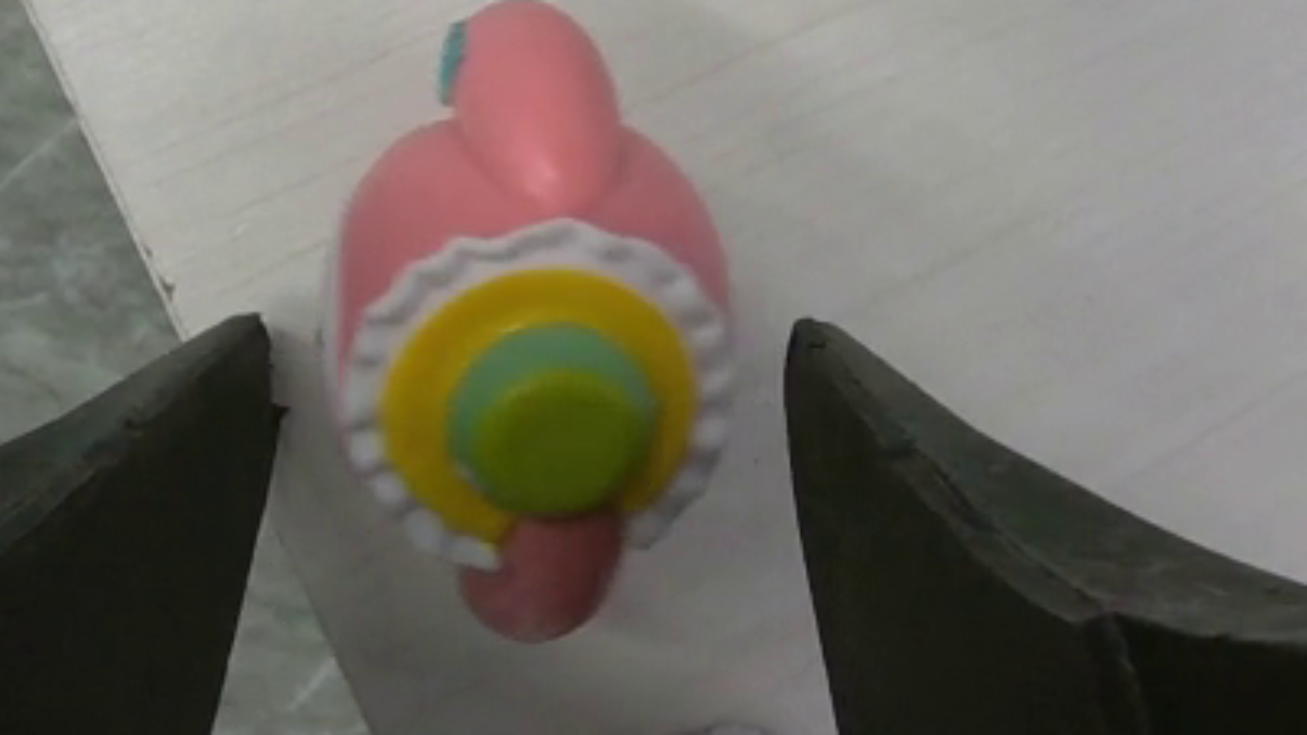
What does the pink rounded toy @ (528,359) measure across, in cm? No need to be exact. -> My estimate is 4 cm.
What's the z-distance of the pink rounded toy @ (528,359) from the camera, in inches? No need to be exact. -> It's roughly 4 in from the lens.
